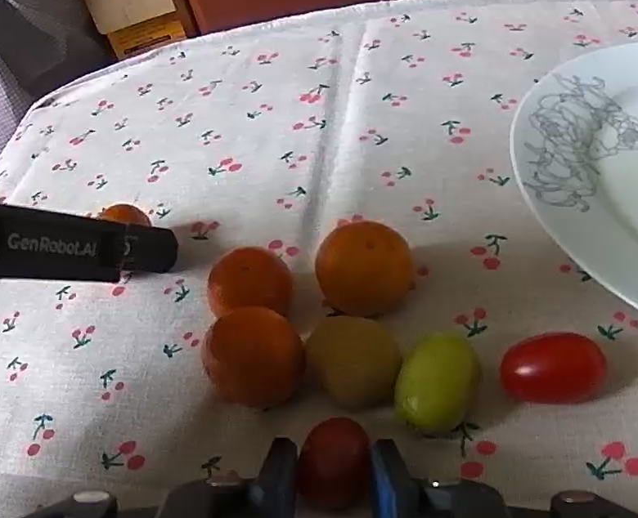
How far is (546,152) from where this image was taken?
22.7cm

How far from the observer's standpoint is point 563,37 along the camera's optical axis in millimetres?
313

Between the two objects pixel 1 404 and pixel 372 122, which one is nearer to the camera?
pixel 1 404

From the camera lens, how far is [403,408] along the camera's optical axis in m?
0.16

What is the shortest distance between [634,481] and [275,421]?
0.11 meters

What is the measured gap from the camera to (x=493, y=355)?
0.601 feet

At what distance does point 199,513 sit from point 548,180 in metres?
0.18

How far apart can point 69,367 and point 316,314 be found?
101 mm

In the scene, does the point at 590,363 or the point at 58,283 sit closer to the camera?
the point at 590,363

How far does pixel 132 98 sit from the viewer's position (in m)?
0.38

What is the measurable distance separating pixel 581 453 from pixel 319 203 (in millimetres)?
150

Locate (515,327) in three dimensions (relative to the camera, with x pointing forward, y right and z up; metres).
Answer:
(0.189, 0.064, -0.021)

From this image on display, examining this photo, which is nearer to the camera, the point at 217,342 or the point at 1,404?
the point at 217,342

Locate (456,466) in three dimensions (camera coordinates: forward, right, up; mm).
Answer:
(160, 38, -58)

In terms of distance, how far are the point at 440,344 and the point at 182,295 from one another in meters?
0.11

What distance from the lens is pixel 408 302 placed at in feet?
0.68

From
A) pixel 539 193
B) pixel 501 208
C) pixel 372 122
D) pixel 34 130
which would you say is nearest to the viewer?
pixel 539 193

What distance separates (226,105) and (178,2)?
4.81 inches

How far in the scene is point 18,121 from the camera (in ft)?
1.72

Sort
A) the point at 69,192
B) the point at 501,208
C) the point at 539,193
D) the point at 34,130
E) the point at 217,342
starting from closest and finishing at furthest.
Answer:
the point at 217,342
the point at 539,193
the point at 501,208
the point at 69,192
the point at 34,130

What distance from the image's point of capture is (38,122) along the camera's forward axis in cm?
40.0

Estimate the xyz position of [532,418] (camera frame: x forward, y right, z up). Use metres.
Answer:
(0.164, 0.062, -0.045)

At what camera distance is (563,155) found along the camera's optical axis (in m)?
0.23
